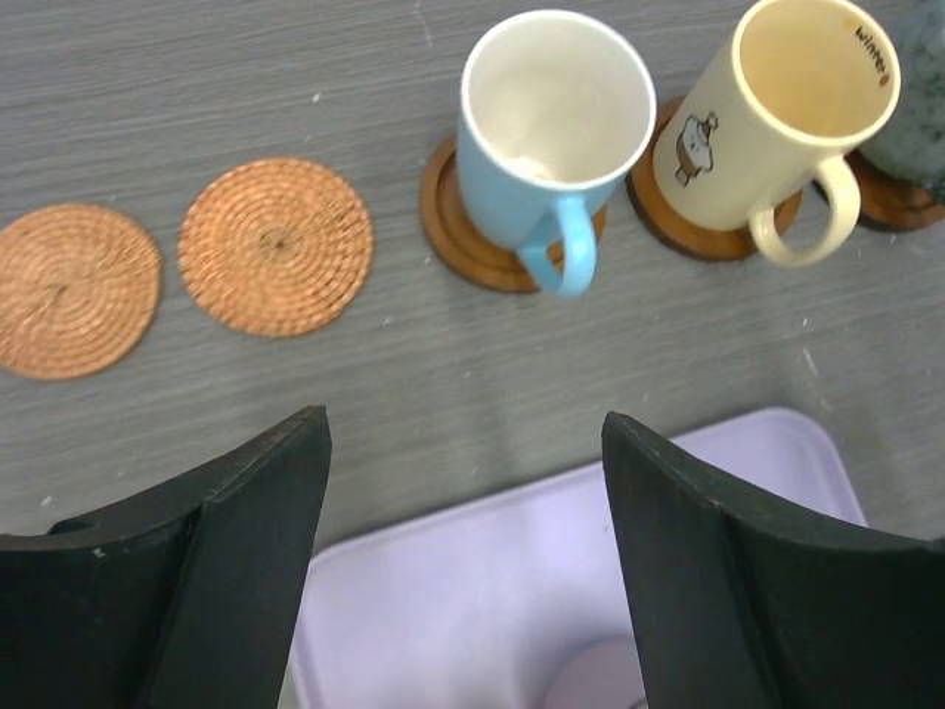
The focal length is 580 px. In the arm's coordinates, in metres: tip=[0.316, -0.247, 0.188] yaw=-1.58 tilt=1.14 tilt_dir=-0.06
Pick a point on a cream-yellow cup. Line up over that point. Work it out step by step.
Cream-yellow cup: at (802, 84)
Going straight down, the gripper lands at: (433, 466)
Error right in the picture ≈ 0.185 m
Error up in the picture ≈ 0.195 m
Picture right, in the arm's axes = (cos(yaw), sin(yaw)) = (cos(-1.58), sin(-1.58)) = (-0.009, -1.000)
Picture up, in the arm's axes = (-sin(yaw), cos(yaw)) = (1.000, -0.009)
Move = error right × picture right + error up × picture up = 0.185 × (-0.009, -1.000) + 0.195 × (1.000, -0.009) = (0.193, -0.187) m
New position = tip + move = (0.316, -0.247) + (0.193, -0.187) = (0.509, -0.434) m
Length of the move = √(0.193² + (-0.187)²) = 0.269 m
Already lined up (within 0.02 m)? 0.269 ≥ 0.02, so no
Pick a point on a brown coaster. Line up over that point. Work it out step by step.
Brown coaster: at (276, 237)
Going straight down, the gripper lands at: (433, 466)
Error right in the picture ≈ -0.091 m
Error up in the picture ≈ 0.124 m
Picture right, in the arm's axes = (cos(yaw), sin(yaw)) = (cos(-1.58), sin(-1.58)) = (-0.009, -1.000)
Picture up, in the arm's axes = (-sin(yaw), cos(yaw)) = (1.000, -0.009)
Move = error right × picture right + error up × picture up = -0.091 × (-0.009, -1.000) + 0.124 × (1.000, -0.009) = (0.125, 0.090) m
New position = tip + move = (0.316, -0.247) + (0.125, 0.090) = (0.441, -0.157) m
Length of the move = √(0.125² + 0.090²) = 0.154 m
Already lined up (within 0.02 m)? 0.154 ≥ 0.02, so no
